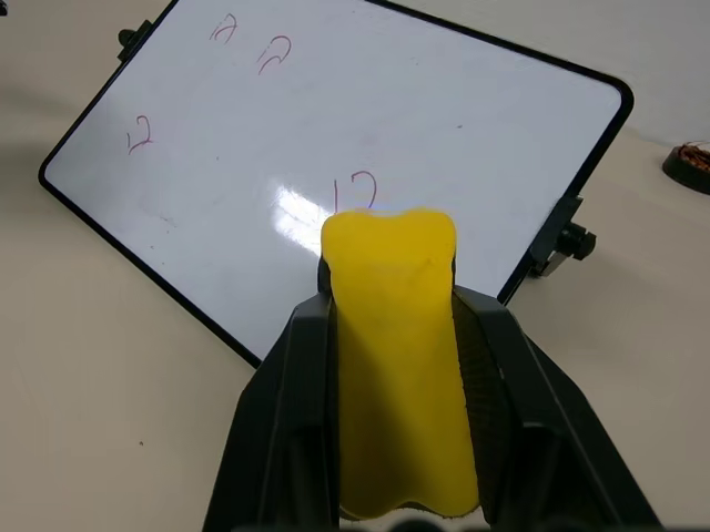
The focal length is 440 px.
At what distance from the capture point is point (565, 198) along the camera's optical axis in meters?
0.182

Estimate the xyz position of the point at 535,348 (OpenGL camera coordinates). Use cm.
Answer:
(3.1, -1.4, -7.3)

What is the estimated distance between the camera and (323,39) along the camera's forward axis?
0.807ft

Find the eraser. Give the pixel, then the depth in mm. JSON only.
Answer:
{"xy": [394, 331], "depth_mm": 91}

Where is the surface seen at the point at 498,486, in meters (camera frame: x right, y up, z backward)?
(0.024, -0.035, -0.068)

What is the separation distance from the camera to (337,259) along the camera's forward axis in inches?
3.93

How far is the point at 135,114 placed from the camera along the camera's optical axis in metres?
0.270

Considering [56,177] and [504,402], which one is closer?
[504,402]

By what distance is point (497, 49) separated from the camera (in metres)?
0.210

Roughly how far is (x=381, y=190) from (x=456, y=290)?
0.119 metres

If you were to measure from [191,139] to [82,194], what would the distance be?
0.251 feet

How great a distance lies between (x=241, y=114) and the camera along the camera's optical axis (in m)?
0.247

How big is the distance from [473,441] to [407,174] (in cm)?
14.6

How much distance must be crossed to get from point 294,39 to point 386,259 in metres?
0.205

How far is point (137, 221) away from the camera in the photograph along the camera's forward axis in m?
0.244

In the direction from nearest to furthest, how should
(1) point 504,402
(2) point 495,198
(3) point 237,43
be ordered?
1. (1) point 504,402
2. (2) point 495,198
3. (3) point 237,43

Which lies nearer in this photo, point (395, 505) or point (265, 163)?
point (395, 505)

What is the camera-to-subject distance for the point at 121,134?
0.268 m
